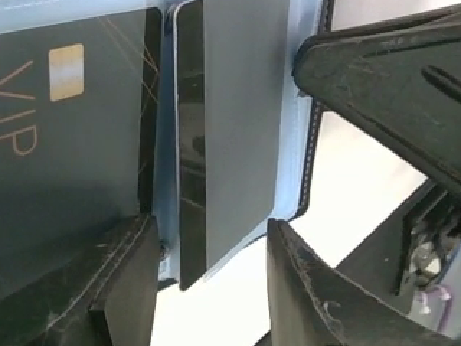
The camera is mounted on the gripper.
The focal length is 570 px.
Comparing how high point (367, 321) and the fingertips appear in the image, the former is lower.
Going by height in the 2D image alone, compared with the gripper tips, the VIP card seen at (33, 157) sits higher.
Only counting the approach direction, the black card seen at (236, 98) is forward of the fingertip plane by 38 mm.
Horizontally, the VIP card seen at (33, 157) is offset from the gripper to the left.
